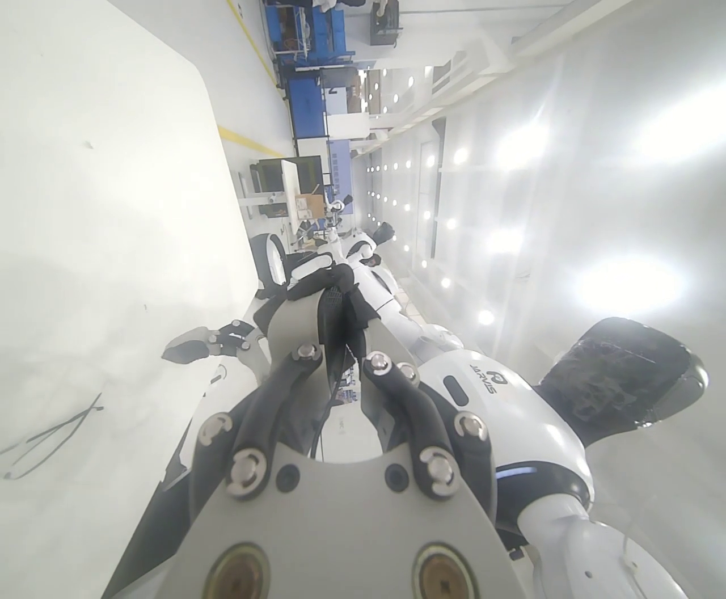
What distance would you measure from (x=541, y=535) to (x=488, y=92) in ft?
20.89

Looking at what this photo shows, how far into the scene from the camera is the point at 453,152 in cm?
550.1

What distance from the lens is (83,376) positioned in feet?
0.87

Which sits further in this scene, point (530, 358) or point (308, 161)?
point (530, 358)

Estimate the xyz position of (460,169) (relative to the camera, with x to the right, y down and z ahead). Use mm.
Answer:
(2358, -2708, 5371)

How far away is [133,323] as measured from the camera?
0.34 m

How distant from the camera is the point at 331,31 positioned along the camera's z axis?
15.248 ft

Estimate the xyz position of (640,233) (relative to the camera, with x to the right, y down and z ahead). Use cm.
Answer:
(348.2, -76.4, 302.0)

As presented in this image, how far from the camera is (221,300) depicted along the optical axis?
59.9 cm

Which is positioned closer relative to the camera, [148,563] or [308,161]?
[148,563]

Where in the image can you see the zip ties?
(70,421)

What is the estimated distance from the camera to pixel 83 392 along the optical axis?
26.4cm

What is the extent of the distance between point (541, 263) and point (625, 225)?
106.3 centimetres

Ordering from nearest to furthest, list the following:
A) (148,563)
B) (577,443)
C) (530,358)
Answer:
1. (577,443)
2. (148,563)
3. (530,358)

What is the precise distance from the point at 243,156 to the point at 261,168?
239 millimetres

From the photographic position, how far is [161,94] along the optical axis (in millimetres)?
454

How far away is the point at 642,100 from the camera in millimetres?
2891

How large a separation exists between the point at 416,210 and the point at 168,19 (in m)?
5.85
